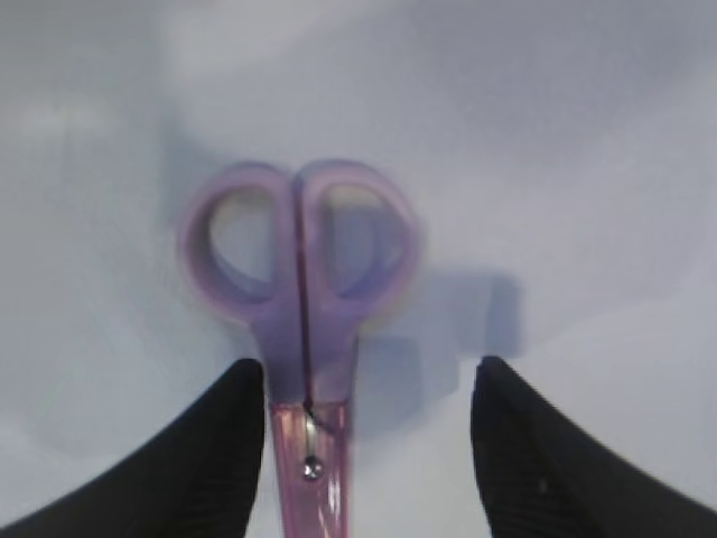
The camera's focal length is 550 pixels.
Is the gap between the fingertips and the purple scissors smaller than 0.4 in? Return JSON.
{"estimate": false}

